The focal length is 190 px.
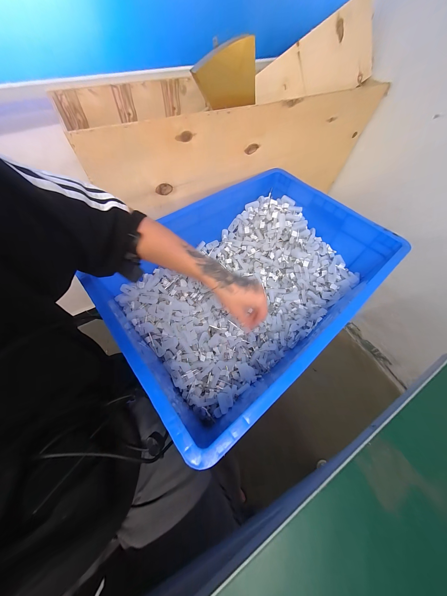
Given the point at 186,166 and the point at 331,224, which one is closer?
the point at 186,166

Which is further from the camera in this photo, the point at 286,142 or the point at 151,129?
the point at 286,142

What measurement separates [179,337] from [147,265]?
20.6cm

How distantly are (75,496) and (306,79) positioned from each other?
1.014 meters

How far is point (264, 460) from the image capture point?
2.698 ft

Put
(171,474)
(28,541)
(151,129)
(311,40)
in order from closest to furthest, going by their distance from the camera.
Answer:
(28,541)
(171,474)
(151,129)
(311,40)

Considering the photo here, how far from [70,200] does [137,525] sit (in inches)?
18.05

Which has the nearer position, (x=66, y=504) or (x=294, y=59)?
(x=66, y=504)

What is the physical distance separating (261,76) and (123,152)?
0.435m

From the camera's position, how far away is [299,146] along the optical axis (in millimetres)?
541

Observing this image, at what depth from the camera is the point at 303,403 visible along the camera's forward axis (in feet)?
3.292

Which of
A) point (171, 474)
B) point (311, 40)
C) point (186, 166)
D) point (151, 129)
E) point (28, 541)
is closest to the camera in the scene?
point (28, 541)

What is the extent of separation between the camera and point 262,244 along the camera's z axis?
23.67 inches

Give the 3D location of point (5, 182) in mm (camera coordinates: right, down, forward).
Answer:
(-183, -97, 162)

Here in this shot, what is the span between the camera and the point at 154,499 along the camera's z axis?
29.2cm

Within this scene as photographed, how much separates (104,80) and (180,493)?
77.8cm

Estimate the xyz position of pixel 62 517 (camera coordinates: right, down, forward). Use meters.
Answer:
(-0.200, 0.272, 0.239)

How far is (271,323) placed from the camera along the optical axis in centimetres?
57.1

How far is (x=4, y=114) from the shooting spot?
0.393 metres

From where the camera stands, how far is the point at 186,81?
454 mm

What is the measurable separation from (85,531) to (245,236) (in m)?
0.657

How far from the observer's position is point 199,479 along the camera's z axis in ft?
1.032

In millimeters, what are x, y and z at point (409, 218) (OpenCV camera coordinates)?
(628, -268, 649)
